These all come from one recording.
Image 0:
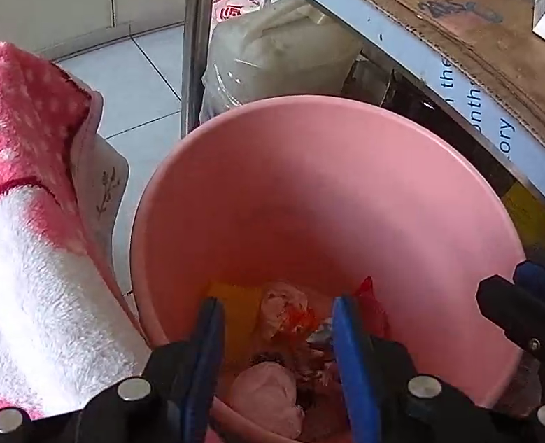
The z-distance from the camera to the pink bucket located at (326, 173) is 32 cm.
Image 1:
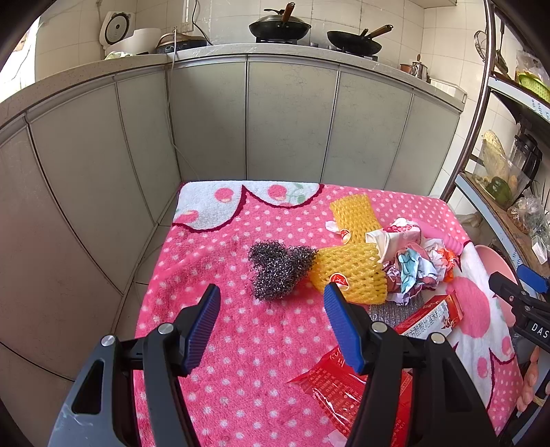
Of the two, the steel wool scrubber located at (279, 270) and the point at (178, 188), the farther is the point at (178, 188).
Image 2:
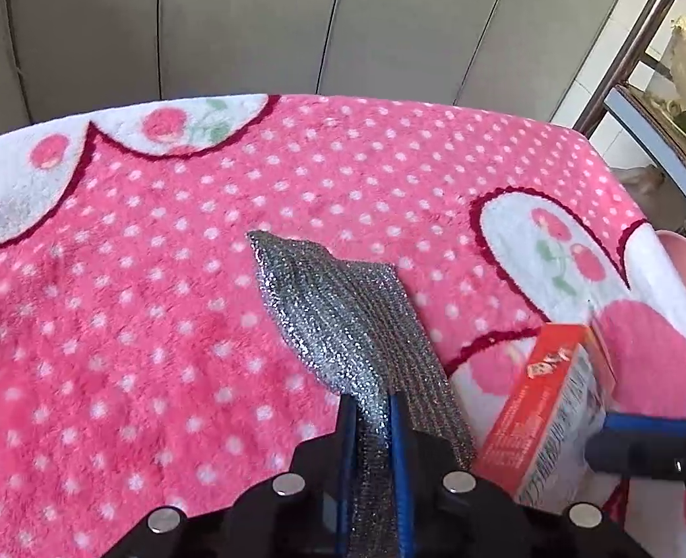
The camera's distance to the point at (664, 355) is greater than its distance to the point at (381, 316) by 6 cm.
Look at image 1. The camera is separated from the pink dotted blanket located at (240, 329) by 18 cm.
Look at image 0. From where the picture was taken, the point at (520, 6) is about 30 cm away.
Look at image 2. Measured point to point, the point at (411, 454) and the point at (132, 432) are 11 cm apart.
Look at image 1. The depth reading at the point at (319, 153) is 99 cm.
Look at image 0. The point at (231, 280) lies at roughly 38 cm from the camera.
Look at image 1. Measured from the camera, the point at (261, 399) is 14 cm away.
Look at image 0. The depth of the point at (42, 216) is 15 cm.
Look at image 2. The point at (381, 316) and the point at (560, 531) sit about 10 cm from each other.
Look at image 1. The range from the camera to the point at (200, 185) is 32 cm.
